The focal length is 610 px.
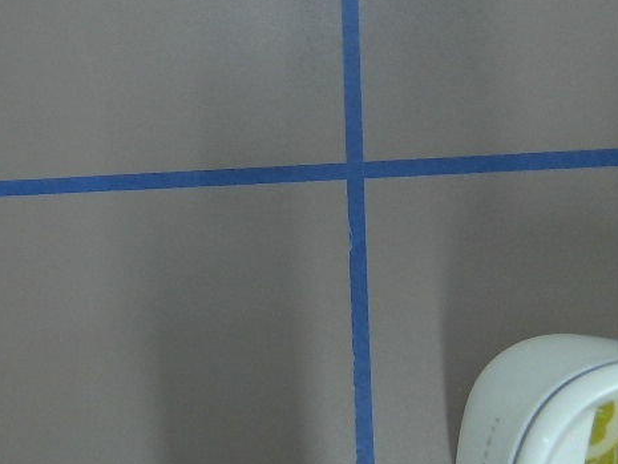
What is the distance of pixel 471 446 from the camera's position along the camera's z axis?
0.963ft

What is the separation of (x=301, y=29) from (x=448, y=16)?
87 mm

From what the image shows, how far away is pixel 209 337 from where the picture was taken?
14.45 inches

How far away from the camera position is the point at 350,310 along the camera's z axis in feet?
1.19

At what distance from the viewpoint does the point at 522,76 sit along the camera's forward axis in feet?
1.18

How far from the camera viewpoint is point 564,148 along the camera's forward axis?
357 mm

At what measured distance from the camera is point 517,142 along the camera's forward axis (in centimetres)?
35.8

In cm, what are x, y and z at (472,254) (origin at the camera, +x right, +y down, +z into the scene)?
(9.3, 1.3, 35.8)

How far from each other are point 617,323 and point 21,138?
14.57 inches

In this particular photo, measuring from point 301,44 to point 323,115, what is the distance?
0.149 ft

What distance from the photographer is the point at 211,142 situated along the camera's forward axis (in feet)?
1.22

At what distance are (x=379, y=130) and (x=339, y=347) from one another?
129 mm

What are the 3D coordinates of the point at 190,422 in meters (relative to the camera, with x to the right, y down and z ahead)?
(-0.071, 0.114, 0.366)

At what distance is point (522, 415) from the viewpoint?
0.24 m

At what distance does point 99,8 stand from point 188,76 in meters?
0.07

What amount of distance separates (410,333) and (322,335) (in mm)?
50

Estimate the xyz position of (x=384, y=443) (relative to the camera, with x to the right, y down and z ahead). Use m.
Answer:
(0.043, 0.121, 0.358)

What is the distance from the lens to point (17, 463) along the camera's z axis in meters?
0.37
